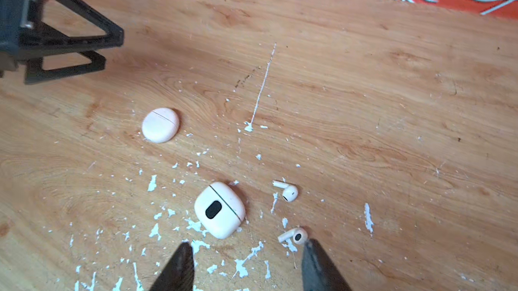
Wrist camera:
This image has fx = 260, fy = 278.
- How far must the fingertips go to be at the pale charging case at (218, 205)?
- 0.195 m
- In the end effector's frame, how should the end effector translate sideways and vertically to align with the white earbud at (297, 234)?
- right: 0.048 m / down: 0.143 m
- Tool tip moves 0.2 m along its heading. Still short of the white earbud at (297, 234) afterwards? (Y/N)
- N
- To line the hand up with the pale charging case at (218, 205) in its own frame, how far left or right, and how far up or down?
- left: 0.037 m / down: 0.126 m
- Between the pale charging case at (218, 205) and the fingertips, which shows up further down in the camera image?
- the fingertips
